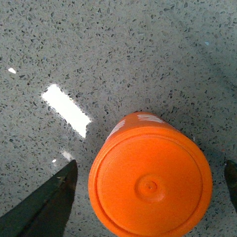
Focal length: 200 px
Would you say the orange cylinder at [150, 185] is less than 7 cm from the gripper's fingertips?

yes

